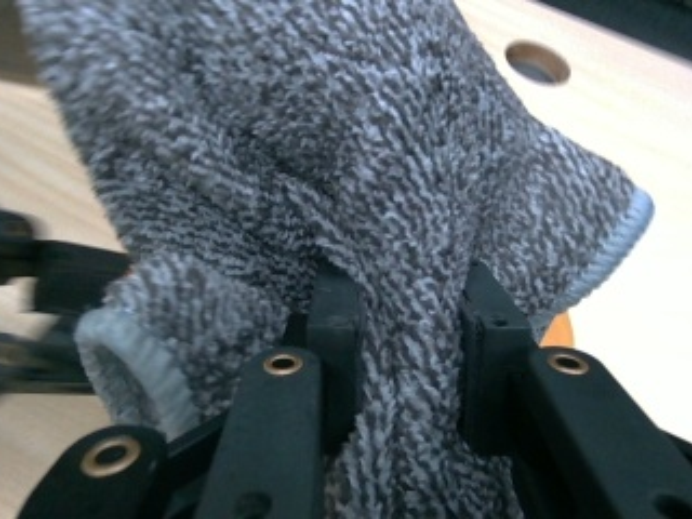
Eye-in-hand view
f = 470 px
Between the spot at pixel <37, 206> and the spot at pixel <197, 401>, which is nearer the lens? Answer: the spot at pixel <197, 401>
Depth of the grey cloth at <331, 130> from the viewer? A rough figure will do. Spell it out. Answer: eight centimetres
how far is it the spot at pixel <680, 342> to the grey cloth at <331, 130>
A rough figure will do. Spell it out. Answer: twenty-three centimetres
From where this photo was taken, how far away is the spot at pixel <238, 104>? A rough figure will do. Spell it out. Answer: eight centimetres
Estimate how far from the lens the spot at pixel <649, 35> is. A rough figure will do. Spell it out. Answer: one hundred sixty-four centimetres
I need the depth offset of the spot at pixel <682, 174> relative to the spot at pixel <680, 342>, please. A rough figure will do. Spell it out. Answer: seven centimetres
